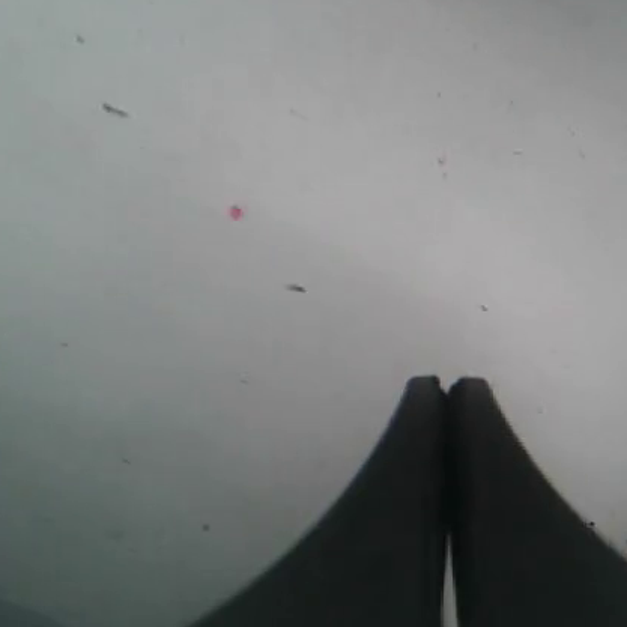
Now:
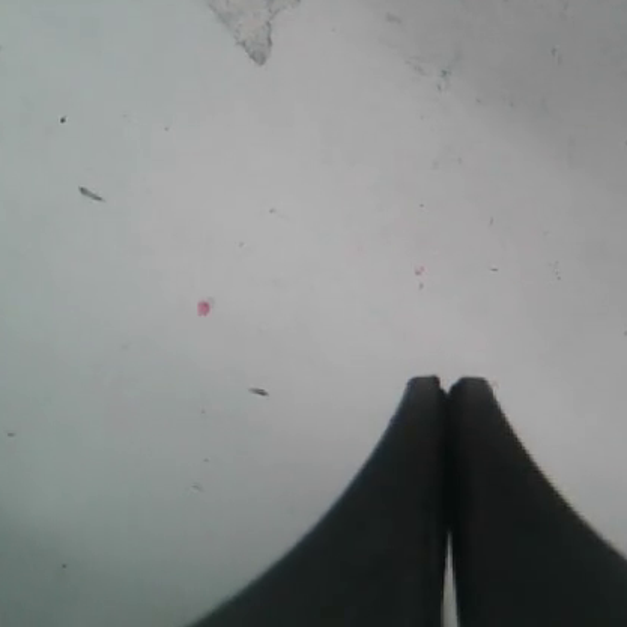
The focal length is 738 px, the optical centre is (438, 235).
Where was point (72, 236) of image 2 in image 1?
[101, 153]
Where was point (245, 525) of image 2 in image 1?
[294, 416]
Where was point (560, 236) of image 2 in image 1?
[578, 118]
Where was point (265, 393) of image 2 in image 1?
[302, 289]
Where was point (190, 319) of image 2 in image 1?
[220, 225]
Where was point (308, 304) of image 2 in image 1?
[335, 204]
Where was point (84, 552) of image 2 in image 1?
[147, 450]
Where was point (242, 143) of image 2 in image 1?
[256, 47]
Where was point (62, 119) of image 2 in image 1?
[78, 39]
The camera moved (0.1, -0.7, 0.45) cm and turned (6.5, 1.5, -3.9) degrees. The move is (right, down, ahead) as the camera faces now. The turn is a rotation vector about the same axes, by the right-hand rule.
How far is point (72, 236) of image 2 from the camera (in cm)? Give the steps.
In image 1: (101, 153)
Lens distortion: small
With the camera's turn undone = (101, 153) rotated by (-6.5, -1.5, 3.9) degrees = (84, 213)
Parallax in y = 213 - 236 = -23 px
Pixels from centre = 213 - 235 = -22 px
Depth = (focal length * move down - pixels from centre * move ahead) / parallax = (738 * (-0.7) - (-22) * 0.45) / (-23) = (-516.6 - (-9.9)) / (-23) = -506.7 / (-23) = 22.0 cm
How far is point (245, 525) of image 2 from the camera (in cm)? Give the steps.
In image 1: (294, 416)
Lens distortion: small
With the camera's turn undone = (294, 416) rotated by (-6.5, -1.5, 3.9) degrees = (253, 498)
Parallax in y = 498 - 525 = -27 px
Pixels from centre = 498 - 235 = 263 px
Depth = (focal length * move down - pixels from centre * move ahead) / parallax = (738 * (-0.7) - 263 * 0.45) / (-27) = (-516.6 - 118.35) / (-27) = -634.95 / (-27) = 23.5 cm
